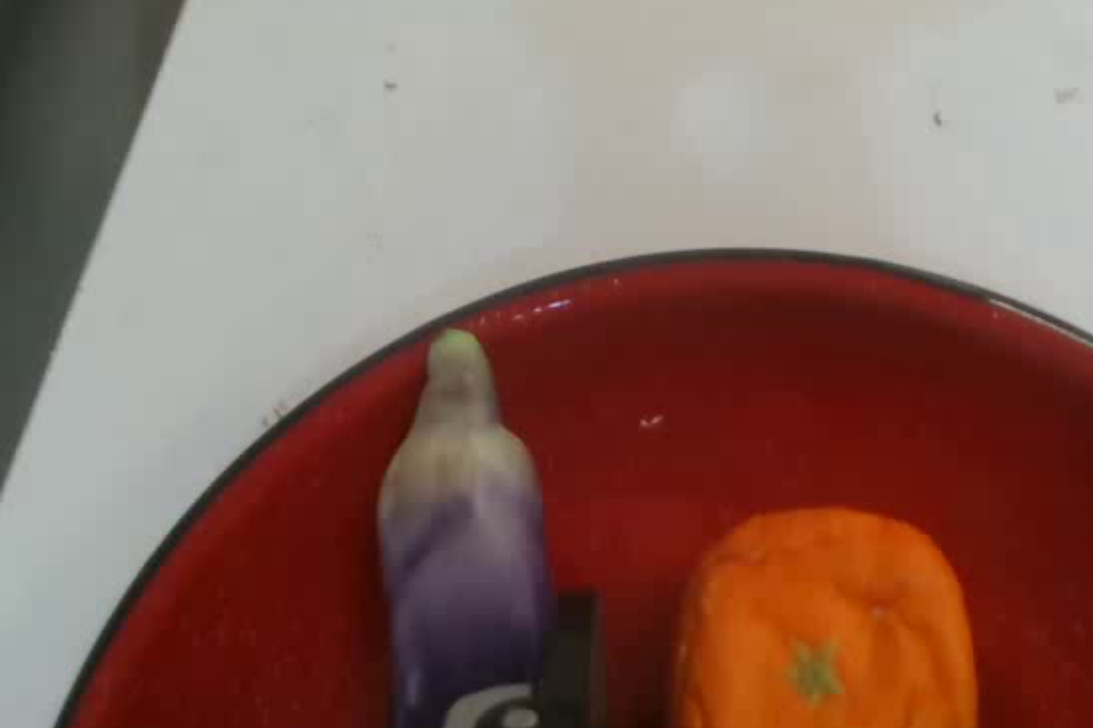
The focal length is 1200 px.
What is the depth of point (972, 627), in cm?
23.6
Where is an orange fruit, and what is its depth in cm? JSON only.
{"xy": [822, 653], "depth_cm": 19.0}
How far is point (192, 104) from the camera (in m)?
0.303
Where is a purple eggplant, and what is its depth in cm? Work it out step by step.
Pixel: (463, 537)
Edge pixels: (380, 540), (541, 524)
Span in pixels = √((541 - 380)² + (540 - 524)²) = 162 px
Actual span ≈ 2.9 cm
Depth = focal length × actual span / span in pixels = 1200 × 2.9 / 162 = 21.5 cm
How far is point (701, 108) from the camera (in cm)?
29.0
